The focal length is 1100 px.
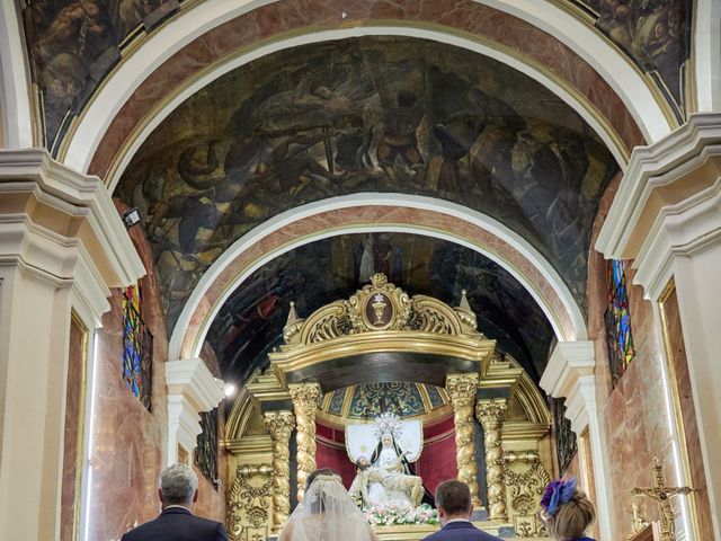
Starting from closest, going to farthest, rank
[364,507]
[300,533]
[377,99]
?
[300,533] → [377,99] → [364,507]

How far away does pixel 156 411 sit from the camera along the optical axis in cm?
1302

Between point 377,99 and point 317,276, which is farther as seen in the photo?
point 317,276

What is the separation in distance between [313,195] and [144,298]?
2.61 m

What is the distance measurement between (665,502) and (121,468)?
5590mm

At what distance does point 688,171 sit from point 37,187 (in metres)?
4.97

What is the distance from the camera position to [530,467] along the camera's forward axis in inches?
668

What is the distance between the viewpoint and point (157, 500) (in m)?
12.8

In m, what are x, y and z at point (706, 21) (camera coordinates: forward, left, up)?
(8.84, -2.78, 1.99)

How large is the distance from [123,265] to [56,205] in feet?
3.94

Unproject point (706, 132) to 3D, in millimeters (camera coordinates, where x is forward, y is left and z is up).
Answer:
(8258, -2598, 1035)

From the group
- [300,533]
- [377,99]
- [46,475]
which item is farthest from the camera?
[377,99]

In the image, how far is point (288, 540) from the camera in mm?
6152

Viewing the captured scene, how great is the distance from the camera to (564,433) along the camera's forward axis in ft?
51.6

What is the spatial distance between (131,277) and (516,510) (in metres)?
8.77

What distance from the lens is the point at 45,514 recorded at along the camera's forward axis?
796 centimetres

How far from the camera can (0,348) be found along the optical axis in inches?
316

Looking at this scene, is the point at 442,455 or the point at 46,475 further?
the point at 442,455

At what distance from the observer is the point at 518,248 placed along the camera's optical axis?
14.0 metres

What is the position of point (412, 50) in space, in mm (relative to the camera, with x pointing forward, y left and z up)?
(11414, -543, 2283)

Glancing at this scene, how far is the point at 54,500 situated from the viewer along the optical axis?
8031 millimetres

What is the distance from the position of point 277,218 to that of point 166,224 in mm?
1727
